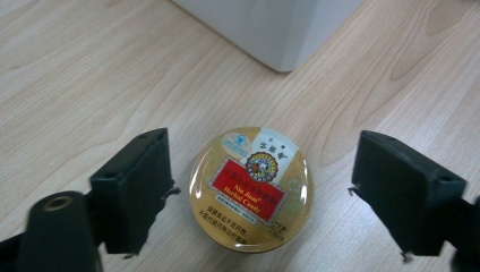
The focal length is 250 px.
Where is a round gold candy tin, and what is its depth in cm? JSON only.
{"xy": [251, 188], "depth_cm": 13.6}
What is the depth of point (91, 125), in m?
0.177
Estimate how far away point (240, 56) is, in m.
0.194
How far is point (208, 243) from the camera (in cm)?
14.8
